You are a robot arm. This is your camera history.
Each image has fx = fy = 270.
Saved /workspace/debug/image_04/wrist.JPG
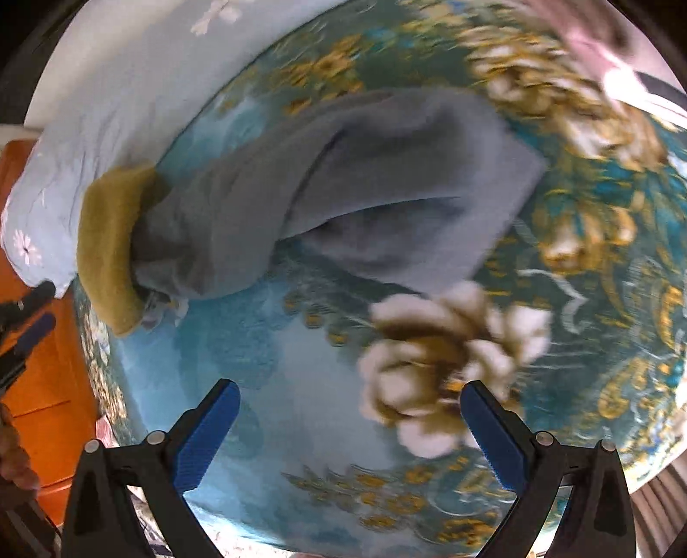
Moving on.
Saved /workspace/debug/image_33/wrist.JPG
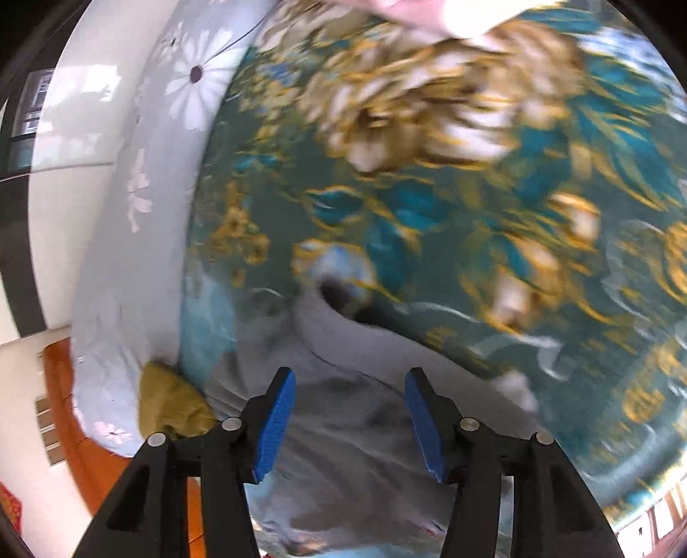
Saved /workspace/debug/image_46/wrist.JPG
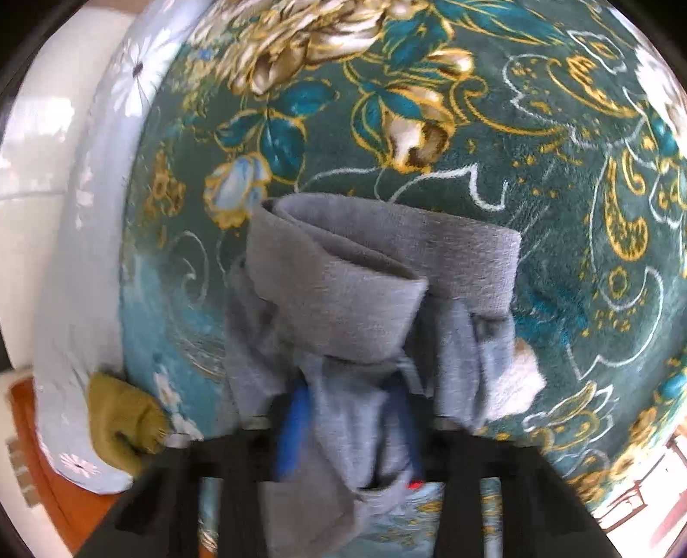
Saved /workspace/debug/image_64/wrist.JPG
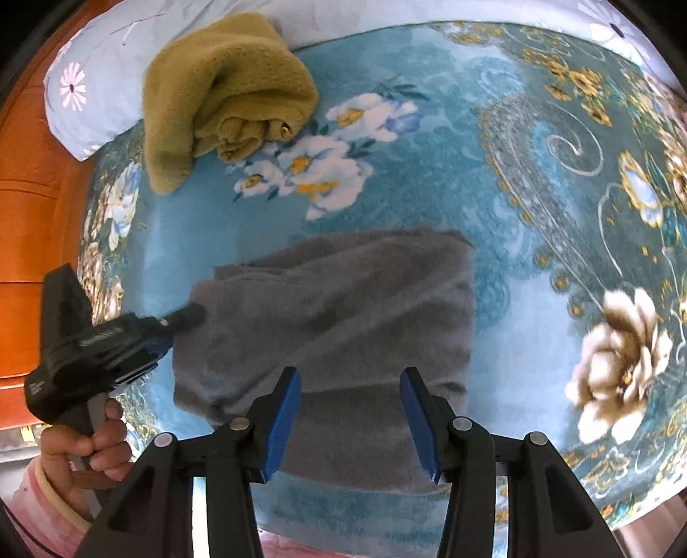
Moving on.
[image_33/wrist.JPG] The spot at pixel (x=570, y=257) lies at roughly 122 mm from the camera.
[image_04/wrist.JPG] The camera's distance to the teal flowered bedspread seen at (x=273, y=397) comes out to 258 mm.
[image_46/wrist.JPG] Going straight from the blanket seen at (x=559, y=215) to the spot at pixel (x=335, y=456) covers 173 mm.
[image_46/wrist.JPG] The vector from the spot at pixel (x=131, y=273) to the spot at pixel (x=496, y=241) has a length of 449 mm.
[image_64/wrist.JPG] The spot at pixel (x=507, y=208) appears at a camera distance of 190 mm.
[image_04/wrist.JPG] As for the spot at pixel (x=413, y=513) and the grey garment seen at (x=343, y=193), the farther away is the spot at pixel (x=413, y=513).
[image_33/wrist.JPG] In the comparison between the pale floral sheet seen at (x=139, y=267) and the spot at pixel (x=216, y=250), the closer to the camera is the spot at pixel (x=216, y=250).
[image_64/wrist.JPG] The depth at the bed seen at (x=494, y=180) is 195 mm.
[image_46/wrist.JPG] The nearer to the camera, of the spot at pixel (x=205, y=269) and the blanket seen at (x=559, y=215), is the blanket seen at (x=559, y=215).
